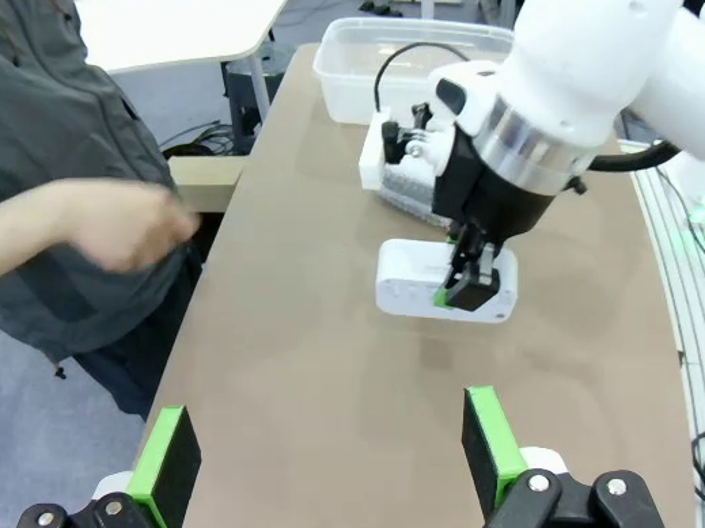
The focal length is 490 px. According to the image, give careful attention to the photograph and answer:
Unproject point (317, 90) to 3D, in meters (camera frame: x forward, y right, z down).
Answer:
(0.840, -0.060, -0.309)

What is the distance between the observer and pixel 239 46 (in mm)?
966

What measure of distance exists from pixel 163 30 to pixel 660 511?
1.327m

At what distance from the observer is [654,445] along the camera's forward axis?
438 mm

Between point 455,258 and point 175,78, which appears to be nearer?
point 455,258

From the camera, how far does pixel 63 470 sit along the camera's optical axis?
50.82 inches

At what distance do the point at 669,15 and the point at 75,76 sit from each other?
57.7 cm

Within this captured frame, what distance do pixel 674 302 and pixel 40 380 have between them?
1.867 m

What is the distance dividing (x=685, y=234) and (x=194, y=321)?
33.45 inches

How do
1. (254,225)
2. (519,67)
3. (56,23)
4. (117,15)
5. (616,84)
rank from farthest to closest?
(117,15), (254,225), (56,23), (519,67), (616,84)

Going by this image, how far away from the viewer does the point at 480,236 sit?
1.222 feet

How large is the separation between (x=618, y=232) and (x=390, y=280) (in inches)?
14.69

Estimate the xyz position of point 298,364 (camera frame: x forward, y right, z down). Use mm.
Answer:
(522, -58, 108)

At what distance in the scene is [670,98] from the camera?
24.7 centimetres

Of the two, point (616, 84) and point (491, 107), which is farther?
point (491, 107)

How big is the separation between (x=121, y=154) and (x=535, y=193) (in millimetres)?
487

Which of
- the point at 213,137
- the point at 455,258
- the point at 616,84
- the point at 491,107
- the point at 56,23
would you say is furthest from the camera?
the point at 213,137

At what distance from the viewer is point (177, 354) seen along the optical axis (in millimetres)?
532

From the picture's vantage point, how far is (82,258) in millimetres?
522

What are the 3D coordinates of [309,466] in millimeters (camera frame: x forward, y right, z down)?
(453, -41, 197)

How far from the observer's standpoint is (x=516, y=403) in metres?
0.482

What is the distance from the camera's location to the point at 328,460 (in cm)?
45.6

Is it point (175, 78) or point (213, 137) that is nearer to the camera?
point (213, 137)
